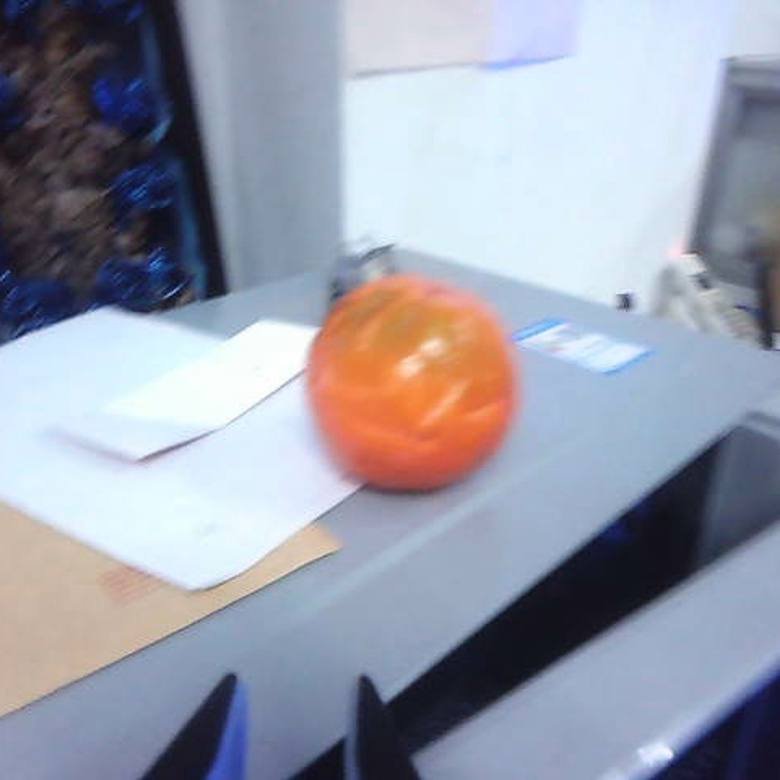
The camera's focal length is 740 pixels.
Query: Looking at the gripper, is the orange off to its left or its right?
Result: Right.
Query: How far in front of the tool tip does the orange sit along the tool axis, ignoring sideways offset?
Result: 13.8 cm.
